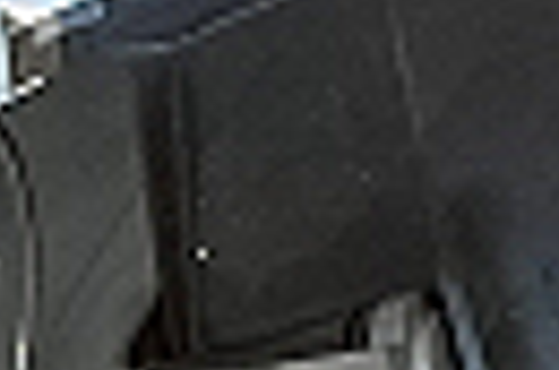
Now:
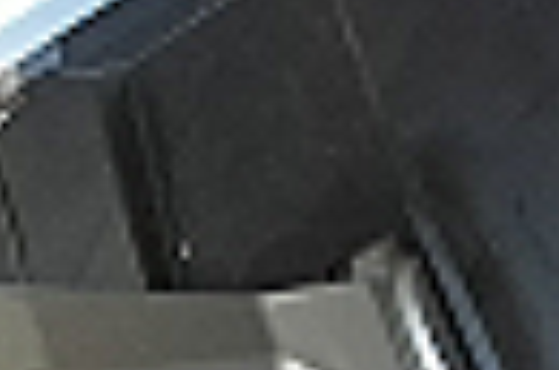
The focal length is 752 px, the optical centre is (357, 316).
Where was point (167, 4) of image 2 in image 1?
out of view
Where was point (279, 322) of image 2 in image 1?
out of view
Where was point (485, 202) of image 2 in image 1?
[516, 263]
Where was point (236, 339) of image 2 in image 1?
out of view
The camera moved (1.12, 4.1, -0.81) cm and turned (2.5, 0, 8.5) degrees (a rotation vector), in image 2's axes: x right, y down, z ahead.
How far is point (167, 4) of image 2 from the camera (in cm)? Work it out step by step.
In image 1: out of view, so can't triangulate
Estimated depth ≈ 83.4 cm
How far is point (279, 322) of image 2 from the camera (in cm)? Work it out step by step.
In image 1: out of view, so can't triangulate
Estimated depth ≈ 27.4 cm
